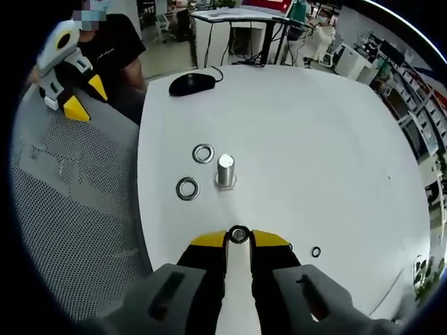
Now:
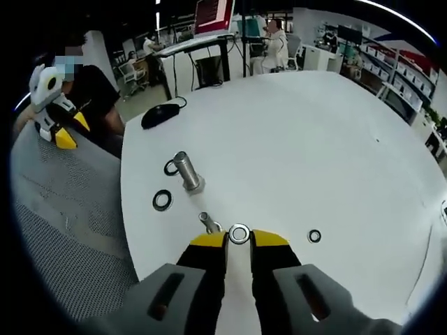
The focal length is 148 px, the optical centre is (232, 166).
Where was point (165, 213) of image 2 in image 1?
[190, 203]
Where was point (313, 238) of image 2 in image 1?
[314, 254]
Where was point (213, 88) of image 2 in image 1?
[251, 69]
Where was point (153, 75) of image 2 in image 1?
[181, 31]
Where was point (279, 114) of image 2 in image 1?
[315, 122]
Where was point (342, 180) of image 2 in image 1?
[351, 209]
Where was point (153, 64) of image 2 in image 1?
[184, 21]
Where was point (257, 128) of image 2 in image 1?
[294, 132]
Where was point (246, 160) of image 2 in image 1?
[279, 167]
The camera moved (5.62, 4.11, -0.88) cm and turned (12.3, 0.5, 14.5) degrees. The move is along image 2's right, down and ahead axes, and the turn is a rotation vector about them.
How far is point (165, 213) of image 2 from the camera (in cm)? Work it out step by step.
Same point in image 1: (190, 203)
Lens distortion: too large to triangulate
Depth ≈ 19.3 cm
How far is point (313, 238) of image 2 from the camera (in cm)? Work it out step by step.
Same point in image 1: (314, 254)
Lens distortion: too large to triangulate
Depth ≈ 15.6 cm
